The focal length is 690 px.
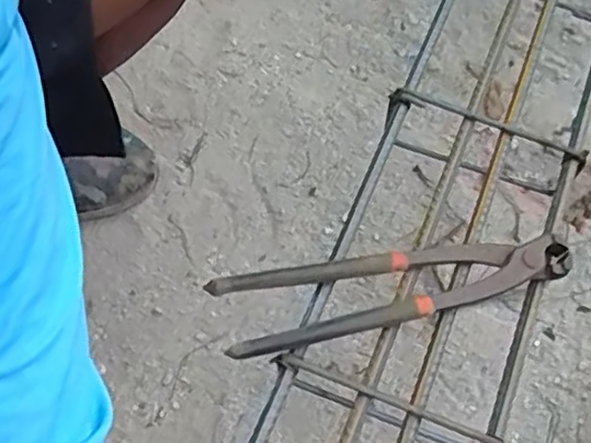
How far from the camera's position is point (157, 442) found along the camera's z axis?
1.828ft

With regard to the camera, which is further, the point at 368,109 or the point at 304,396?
the point at 368,109

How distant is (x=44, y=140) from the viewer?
334 mm

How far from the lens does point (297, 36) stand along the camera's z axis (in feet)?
2.490

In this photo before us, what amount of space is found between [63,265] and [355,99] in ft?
1.455

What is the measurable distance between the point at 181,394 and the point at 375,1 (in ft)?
1.619

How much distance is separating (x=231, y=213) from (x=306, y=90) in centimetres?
16.4

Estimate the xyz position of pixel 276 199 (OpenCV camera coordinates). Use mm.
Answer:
(-17, -21, 651)

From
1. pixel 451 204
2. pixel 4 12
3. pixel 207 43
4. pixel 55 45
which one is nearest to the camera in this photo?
pixel 4 12

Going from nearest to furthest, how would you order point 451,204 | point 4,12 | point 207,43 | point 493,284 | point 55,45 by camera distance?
point 4,12, point 55,45, point 493,284, point 451,204, point 207,43

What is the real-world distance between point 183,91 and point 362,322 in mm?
378

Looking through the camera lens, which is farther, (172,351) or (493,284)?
(172,351)

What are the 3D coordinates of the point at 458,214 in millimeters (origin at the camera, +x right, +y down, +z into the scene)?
(156, -7, 659)

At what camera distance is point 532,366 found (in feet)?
2.002

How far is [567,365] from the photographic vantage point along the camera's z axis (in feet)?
2.025

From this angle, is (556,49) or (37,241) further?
(556,49)

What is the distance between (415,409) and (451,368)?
216 millimetres

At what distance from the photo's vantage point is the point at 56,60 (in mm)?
362

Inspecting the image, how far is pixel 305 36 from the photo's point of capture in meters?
0.760

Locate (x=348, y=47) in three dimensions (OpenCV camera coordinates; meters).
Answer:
(0.058, -0.193, 0.765)

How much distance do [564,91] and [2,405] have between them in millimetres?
655

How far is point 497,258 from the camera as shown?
445 millimetres

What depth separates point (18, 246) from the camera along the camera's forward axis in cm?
32.5
